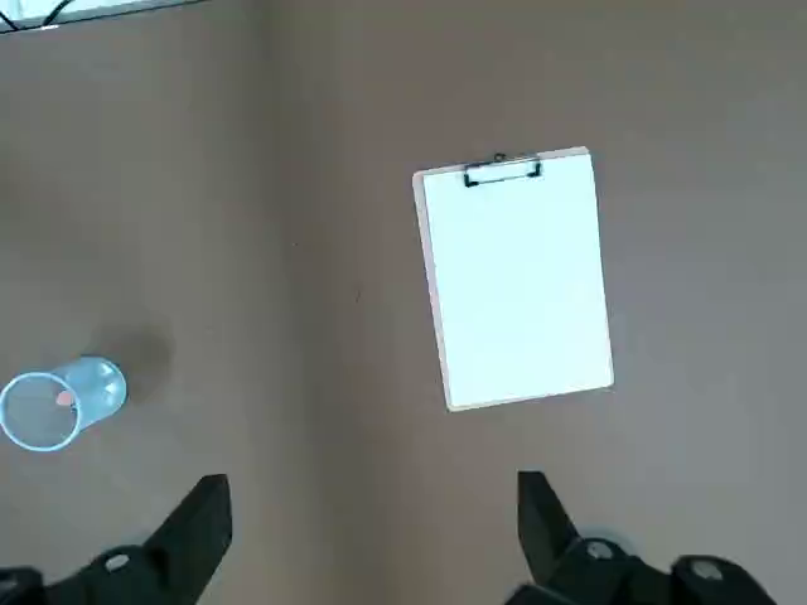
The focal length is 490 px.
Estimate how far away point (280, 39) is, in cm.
58.2
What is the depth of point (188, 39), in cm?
58.0
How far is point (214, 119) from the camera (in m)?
0.590
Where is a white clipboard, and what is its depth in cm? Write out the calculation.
Pixel: (516, 279)
Opposite edges: (500, 162), (536, 397)
Apparent span = √((536 − 500)² + (397 − 162)²) = 238 px
True span ≈ 30.4 cm
Depth = focal length × true span ÷ apparent span = 490 × 30.4 ÷ 238 = 62.6 cm
